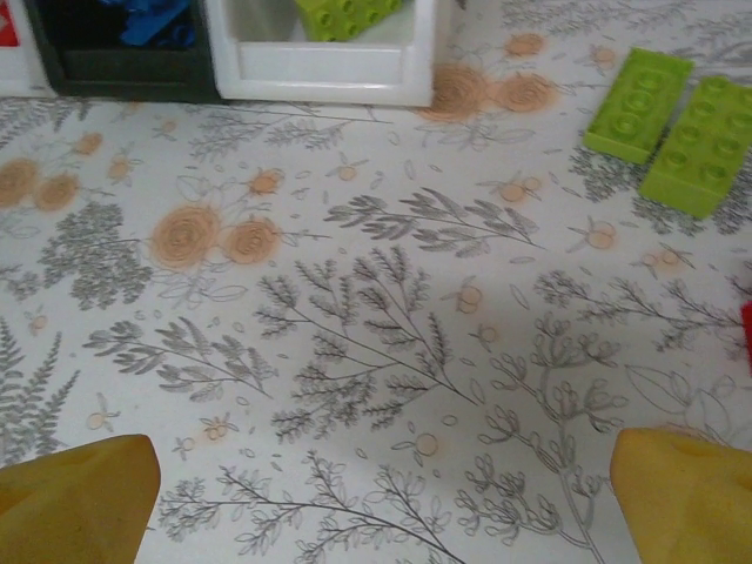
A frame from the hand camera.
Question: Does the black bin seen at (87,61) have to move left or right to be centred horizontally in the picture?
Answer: right

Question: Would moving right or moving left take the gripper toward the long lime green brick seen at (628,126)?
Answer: right

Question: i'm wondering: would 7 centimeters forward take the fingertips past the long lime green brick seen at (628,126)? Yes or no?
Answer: No

